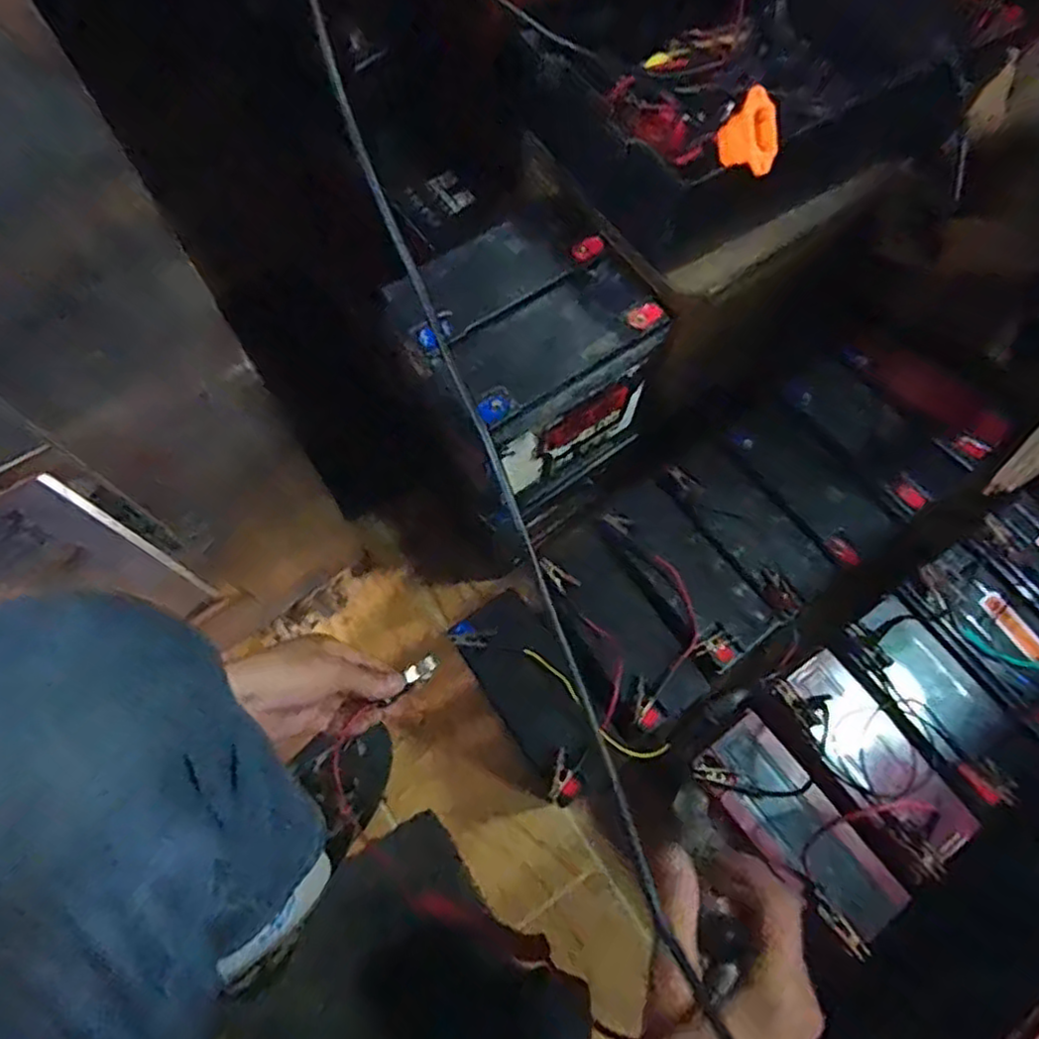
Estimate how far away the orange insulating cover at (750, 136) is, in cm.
40.4
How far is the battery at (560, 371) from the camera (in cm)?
59.1
